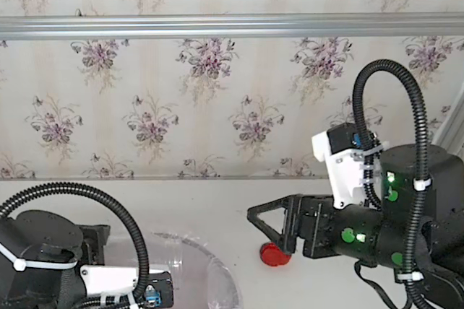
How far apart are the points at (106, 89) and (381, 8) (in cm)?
55.1
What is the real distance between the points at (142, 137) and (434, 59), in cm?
62.2
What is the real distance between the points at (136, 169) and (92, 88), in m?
0.232
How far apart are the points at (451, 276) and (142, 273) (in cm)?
26.8
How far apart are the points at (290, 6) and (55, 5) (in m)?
0.432
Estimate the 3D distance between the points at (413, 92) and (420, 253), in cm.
14.3
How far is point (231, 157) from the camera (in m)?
1.231
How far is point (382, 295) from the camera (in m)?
0.543
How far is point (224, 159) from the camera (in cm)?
124.2
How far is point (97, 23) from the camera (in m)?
0.977
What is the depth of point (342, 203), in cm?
56.9
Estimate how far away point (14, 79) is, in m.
1.081
